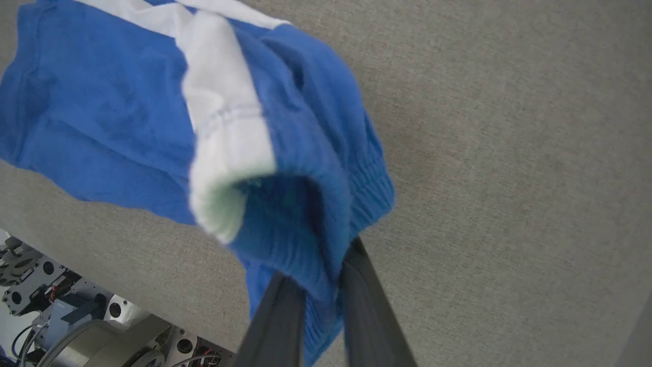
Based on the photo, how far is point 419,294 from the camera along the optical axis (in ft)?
0.595

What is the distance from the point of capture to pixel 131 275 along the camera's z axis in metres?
0.207

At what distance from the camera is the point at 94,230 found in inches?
8.01

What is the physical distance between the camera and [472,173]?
0.562ft

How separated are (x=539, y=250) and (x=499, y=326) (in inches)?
2.49

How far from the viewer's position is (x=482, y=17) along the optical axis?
16.9 cm

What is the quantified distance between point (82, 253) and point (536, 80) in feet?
1.276

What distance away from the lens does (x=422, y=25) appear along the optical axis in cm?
16.9

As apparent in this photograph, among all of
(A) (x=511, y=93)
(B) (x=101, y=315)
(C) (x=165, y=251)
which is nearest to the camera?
(A) (x=511, y=93)

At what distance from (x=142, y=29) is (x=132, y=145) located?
79 mm

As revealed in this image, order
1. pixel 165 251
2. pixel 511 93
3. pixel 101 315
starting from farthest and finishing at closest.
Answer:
pixel 101 315, pixel 165 251, pixel 511 93

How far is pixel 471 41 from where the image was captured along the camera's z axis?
0.554 ft

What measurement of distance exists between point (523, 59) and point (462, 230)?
12.6cm

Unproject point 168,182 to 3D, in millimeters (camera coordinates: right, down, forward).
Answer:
(-107, 0, 171)

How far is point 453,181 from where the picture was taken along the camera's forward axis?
17.2 cm

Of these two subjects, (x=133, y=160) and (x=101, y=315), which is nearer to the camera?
(x=133, y=160)

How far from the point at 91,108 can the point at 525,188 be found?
1.021 ft

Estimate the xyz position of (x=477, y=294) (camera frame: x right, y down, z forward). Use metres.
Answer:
(0.111, 0.081, 0.178)

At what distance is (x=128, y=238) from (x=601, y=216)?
0.363 m

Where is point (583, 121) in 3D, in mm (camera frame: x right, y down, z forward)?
(184, -43, 169)

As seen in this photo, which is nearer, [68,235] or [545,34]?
[545,34]

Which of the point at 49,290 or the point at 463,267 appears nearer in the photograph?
the point at 463,267

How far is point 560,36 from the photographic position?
169 mm
